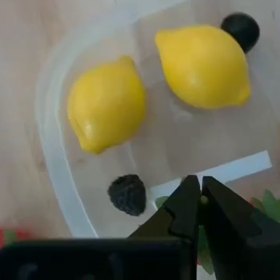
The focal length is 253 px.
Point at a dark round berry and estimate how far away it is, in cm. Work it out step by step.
Position in the image: (241, 32)
Opposite edges: (229, 14), (256, 43)
Size in the image = sqrt((256 - 229)^2 + (43 - 14)^2) = 40 px
True size ≈ 2.3 cm
Depth = focal length * true size / size in the image = 253 * 2.3 / 40 = 14.5 cm
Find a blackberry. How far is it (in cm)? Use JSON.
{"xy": [127, 195], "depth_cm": 16.0}
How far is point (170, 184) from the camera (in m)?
0.181
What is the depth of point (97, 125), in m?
0.136
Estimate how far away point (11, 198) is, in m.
0.184
